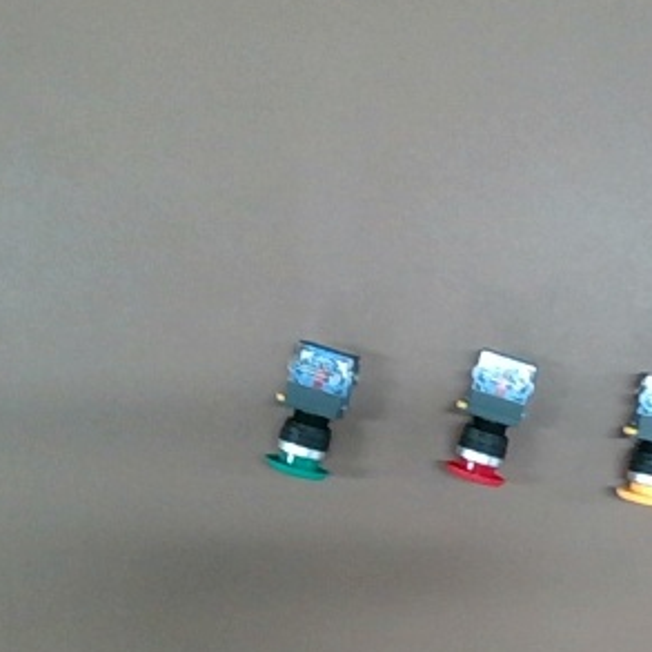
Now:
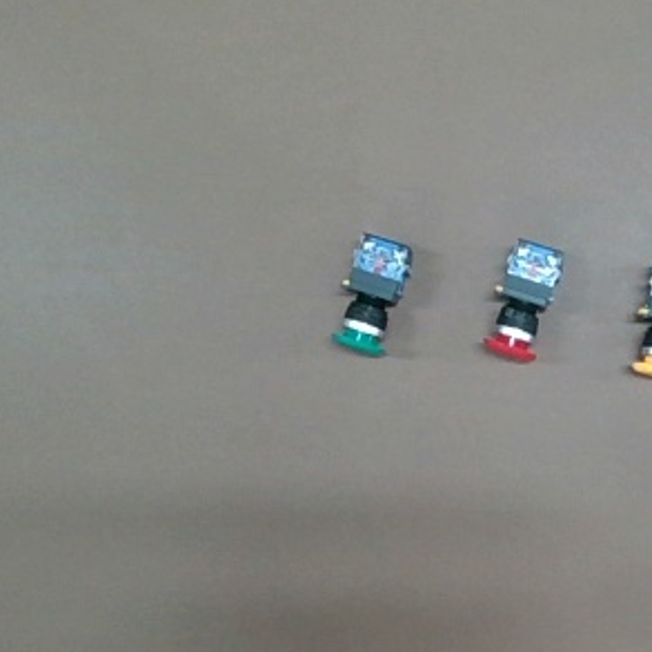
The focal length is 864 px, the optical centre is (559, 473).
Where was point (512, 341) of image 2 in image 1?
[478, 466]
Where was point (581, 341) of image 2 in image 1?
[558, 458]
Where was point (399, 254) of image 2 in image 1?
[343, 366]
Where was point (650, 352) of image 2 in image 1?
[638, 479]
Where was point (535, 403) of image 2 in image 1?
[503, 529]
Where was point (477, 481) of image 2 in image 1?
[437, 616]
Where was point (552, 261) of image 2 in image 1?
[524, 375]
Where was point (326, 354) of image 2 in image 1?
[257, 476]
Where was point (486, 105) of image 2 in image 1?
[445, 185]
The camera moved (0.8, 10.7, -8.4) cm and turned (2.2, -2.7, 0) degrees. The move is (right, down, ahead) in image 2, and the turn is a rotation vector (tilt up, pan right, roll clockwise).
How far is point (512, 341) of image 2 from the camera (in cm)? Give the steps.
In image 1: (478, 466)
Lens distortion: small
With the camera's turn undone = (478, 466) rotated by (-2.2, 2.7, 0) degrees = (519, 499)
Disparity in y = 499 - 341 = 158 px
Pixels from centre = 499 - 473 = 26 px
Depth = (focal length × move down - pixels from centre × move ahead) / disparity = (864 × 10.7 - 26 × (-8.4)) / 158 = (9244.8 - (-218.4)) / 158 = 9463.2 / 158 = 59.9 cm
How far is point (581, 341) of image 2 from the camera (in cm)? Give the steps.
In image 1: (558, 458)
Lens distortion: small
With the camera's turn undone = (558, 458) rotated by (-2.2, 2.7, 0) degrees = (599, 491)
Disparity in y = 491 - 341 = 150 px
Pixels from centre = 491 - 473 = 18 px
Depth = (focal length × move down - pixels from centre × move ahead) / disparity = (864 × 10.7 - 18 × (-8.4)) / 150 = (9244.8 - (-151.2)) / 150 = 9396 / 150 = 62.6 cm
